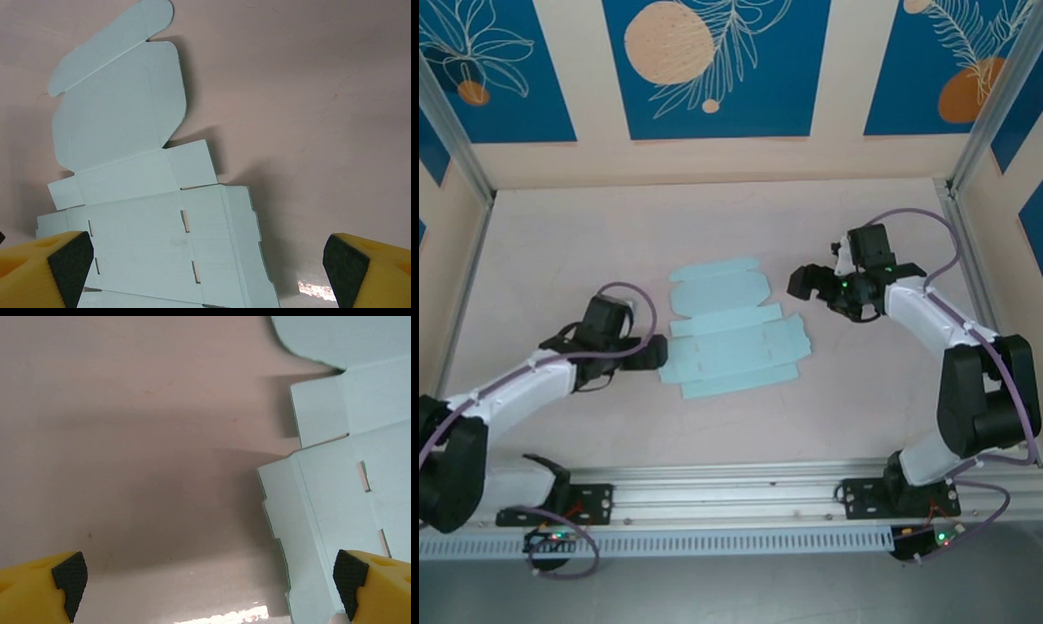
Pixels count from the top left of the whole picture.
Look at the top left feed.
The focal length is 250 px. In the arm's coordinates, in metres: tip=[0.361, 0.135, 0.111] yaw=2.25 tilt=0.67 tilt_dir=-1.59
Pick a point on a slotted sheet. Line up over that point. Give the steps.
Slotted sheet: at (147, 193)
Where the gripper would land: (279, 196)
Error right in the picture ≈ -0.125 m
Error up in the picture ≈ -0.012 m
Picture right, in the arm's axes = (cos(yaw), sin(yaw)) = (cos(2.25), sin(2.25)) = (-0.628, 0.778)
Picture up, in the arm's axes = (-sin(yaw), cos(yaw)) = (-0.778, -0.628)
Move = error right × picture right + error up × picture up = -0.125 × (-0.628, 0.778) + (-0.012) × (-0.778, -0.628) = (0.088, -0.090) m
Target = tip + move = (0.361, 0.135) + (0.088, -0.090) = (0.449, 0.045) m
Distance to move = √(0.088² + (-0.090)²) = 0.126 m
Lined up before moving (within 0.02 m)? 0.126 ≥ 0.02, so no
